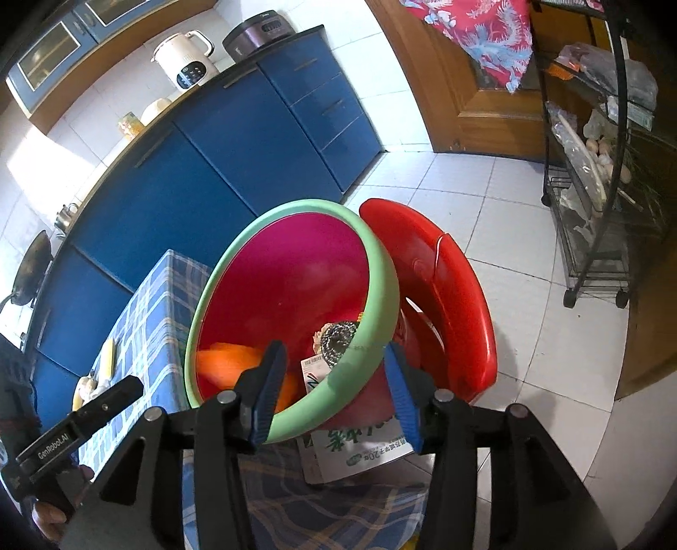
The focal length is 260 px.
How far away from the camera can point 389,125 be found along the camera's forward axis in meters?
1.10

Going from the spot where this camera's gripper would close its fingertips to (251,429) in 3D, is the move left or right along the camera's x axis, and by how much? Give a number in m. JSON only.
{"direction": "left", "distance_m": 0.026}

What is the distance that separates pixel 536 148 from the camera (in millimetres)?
695

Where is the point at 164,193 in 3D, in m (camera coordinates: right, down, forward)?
(-0.509, -0.257, 0.613)

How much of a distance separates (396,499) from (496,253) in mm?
704

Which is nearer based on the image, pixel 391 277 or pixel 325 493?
pixel 391 277

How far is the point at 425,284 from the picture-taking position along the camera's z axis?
292mm

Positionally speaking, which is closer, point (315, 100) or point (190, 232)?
point (190, 232)

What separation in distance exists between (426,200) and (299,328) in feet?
2.53

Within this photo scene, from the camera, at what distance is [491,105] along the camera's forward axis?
2.254 feet

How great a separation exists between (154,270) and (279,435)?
0.45 meters

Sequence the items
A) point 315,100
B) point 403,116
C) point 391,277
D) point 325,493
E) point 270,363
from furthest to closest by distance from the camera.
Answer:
1. point 403,116
2. point 315,100
3. point 325,493
4. point 391,277
5. point 270,363

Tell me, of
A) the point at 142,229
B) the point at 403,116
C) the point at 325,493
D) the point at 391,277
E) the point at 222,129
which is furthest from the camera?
the point at 403,116

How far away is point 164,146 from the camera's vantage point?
1.844ft

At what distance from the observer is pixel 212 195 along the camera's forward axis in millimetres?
731

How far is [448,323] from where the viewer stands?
0.819 feet

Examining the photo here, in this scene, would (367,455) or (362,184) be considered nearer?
(367,455)

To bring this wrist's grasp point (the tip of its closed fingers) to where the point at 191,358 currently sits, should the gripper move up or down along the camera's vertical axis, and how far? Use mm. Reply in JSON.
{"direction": "down", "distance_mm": 51}

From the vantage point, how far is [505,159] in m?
0.85

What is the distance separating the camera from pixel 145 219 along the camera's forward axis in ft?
1.94

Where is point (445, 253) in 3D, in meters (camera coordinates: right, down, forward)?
(0.099, -0.024, 0.221)

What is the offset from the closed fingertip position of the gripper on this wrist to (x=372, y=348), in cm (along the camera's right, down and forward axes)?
(2.1, 0.6, 3.0)

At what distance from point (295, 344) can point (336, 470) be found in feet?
0.73

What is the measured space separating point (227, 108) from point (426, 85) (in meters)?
0.75

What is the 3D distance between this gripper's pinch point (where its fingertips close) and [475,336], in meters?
0.12

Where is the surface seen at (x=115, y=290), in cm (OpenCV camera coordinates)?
(-66.0, 2.9, 56.6)

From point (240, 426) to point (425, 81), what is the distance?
1144mm
